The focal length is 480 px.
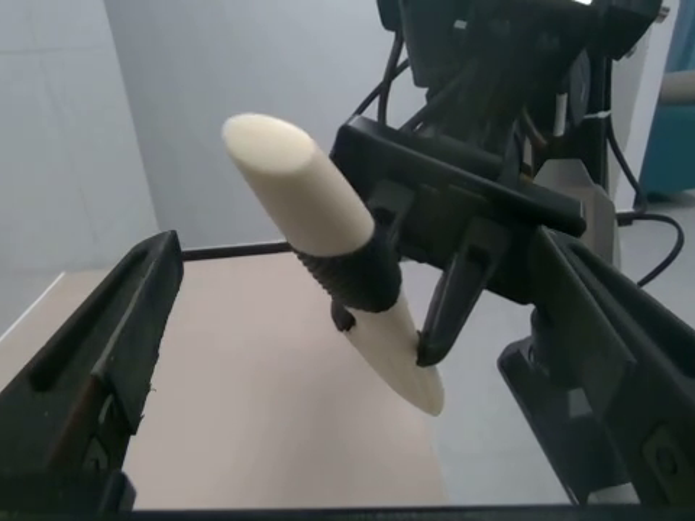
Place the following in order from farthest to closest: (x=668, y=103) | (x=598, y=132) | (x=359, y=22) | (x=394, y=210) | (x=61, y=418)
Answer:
(x=668, y=103)
(x=359, y=22)
(x=598, y=132)
(x=394, y=210)
(x=61, y=418)

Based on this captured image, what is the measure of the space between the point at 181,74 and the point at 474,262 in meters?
1.84

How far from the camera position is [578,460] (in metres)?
0.44

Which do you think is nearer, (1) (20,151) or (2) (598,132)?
(2) (598,132)

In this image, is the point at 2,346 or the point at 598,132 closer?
the point at 598,132

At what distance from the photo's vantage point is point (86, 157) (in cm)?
103.3

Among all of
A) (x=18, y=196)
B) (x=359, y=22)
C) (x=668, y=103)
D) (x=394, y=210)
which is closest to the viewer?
(x=394, y=210)

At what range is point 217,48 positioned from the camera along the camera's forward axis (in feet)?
5.72

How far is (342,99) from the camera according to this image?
6.241ft

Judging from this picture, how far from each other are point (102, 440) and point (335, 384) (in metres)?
0.52

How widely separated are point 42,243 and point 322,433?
2.238 feet

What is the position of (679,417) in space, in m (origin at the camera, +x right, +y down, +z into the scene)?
(0.052, 0.025, 0.075)

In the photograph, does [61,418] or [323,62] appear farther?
[323,62]

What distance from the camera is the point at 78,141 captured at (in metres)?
1.01

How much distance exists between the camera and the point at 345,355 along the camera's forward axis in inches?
24.72

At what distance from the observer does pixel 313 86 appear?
1.86m

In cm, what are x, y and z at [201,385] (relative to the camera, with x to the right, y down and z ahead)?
(-18.2, 15.7, 57.7)

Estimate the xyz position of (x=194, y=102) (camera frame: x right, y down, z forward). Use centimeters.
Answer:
(-59.8, -61.9, 181.0)

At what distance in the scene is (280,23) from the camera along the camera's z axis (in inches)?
68.68

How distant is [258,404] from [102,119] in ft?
3.04

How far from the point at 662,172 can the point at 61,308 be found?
10.427 feet

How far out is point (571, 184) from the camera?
1.360 feet

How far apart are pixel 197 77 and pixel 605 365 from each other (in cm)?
193.0
